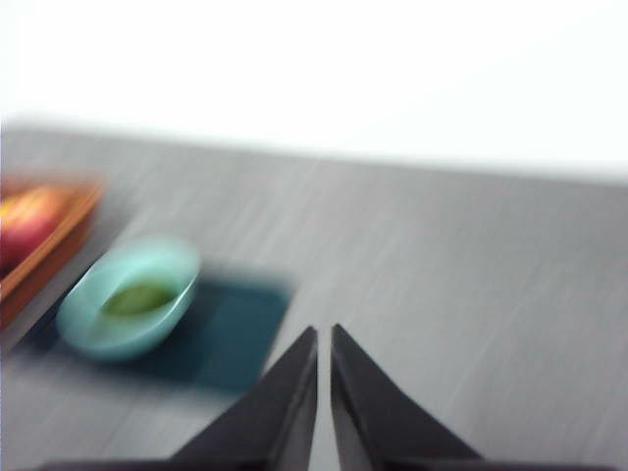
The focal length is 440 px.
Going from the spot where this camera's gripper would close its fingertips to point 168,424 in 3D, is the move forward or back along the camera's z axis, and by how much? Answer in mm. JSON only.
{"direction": "forward", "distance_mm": 287}

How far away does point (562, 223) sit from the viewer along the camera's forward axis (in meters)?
0.652

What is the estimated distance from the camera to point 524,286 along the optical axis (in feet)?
1.801

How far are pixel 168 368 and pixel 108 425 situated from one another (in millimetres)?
72

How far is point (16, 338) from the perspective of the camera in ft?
1.604

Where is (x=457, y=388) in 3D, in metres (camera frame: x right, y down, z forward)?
(0.134, 0.152, 0.437)

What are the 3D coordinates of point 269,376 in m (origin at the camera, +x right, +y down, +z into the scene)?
(-0.011, 0.030, 0.092)

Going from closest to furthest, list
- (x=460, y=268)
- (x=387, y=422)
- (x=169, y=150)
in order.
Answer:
(x=387, y=422) → (x=460, y=268) → (x=169, y=150)

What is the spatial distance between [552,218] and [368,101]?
35.4 centimetres

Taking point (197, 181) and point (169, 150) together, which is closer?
point (197, 181)

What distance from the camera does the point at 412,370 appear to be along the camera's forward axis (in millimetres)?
454

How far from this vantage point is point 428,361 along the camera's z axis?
1.515 feet

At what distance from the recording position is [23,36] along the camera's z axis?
2.758ft

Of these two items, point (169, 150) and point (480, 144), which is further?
point (169, 150)

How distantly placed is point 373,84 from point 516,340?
0.477 m

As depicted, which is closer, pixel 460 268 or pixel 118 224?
pixel 460 268

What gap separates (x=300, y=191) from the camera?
721 millimetres

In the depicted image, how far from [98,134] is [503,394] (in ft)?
2.745

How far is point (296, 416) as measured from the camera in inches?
3.30

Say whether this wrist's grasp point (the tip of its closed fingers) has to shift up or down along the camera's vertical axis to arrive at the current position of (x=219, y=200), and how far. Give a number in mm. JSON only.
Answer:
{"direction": "up", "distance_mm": 83}

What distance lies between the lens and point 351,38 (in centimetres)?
72.1

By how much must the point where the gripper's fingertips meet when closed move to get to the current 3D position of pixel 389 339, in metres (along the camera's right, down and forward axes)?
(0.073, 0.086, 0.363)

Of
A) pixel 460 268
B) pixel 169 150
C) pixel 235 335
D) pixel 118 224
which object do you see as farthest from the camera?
pixel 169 150

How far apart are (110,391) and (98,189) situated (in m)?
0.289

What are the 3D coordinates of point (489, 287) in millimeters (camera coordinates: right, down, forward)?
(206, 67, 548)

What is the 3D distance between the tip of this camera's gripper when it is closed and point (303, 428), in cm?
3.2

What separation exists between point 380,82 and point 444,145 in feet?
0.522
